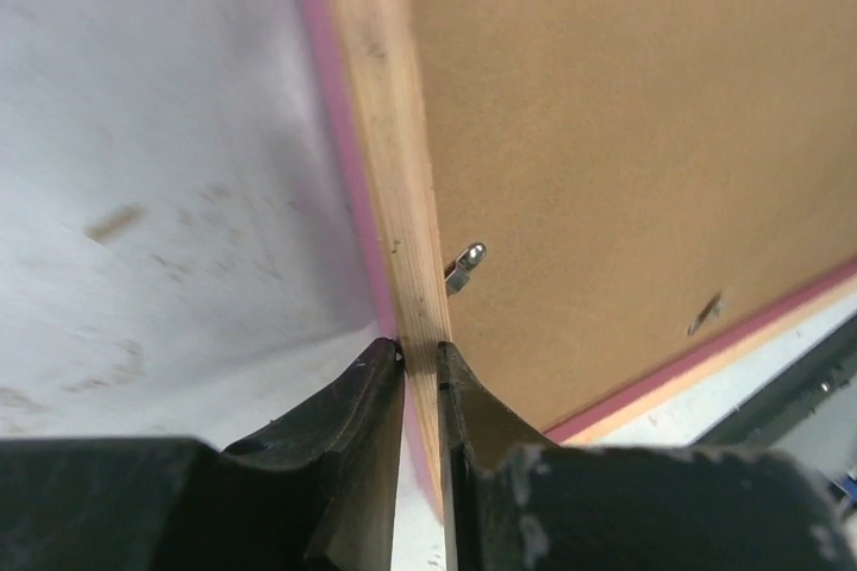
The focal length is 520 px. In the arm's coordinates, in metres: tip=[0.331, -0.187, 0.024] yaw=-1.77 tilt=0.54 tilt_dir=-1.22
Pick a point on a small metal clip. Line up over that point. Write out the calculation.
Small metal clip: pixel (467, 262)
Where the gripper would land: (415, 348)
Offset right in the picture ≈ 0.024 m
Offset up in the picture ≈ 0.015 m
Picture right, in the arm's axes = (cos(yaw), sin(yaw)) = (cos(-1.77), sin(-1.77)) = (-0.198, -0.980)
Picture up, in the arm's axes = (-sin(yaw), cos(yaw)) = (0.980, -0.198)
Move = offset right × picture right + offset up × picture up = 0.024 × (-0.198, -0.980) + 0.015 × (0.980, -0.198) = (0.010, -0.026) m
New position = tip + move = (0.331, -0.187) + (0.010, -0.026) = (0.341, -0.213) m
Length of the move = √(0.010² + (-0.026)²) = 0.028 m
Lined up before the move (within 0.02 m)? 0.028 ≥ 0.02, so no
